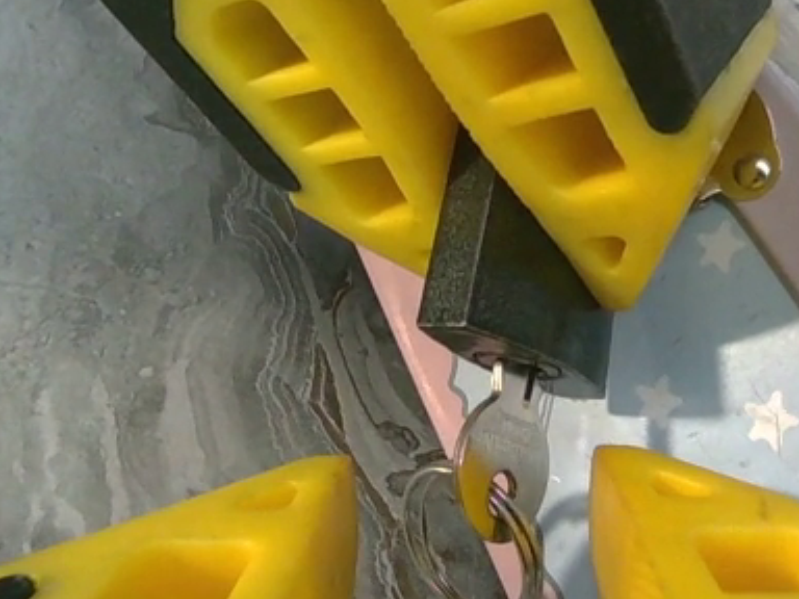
**Question:** With depth held fixed, what translation aligns the gripper with the small shiny key at (x=502, y=437)?
**Answer:** 0.3 centimeters to the right, 0.6 centimeters up.

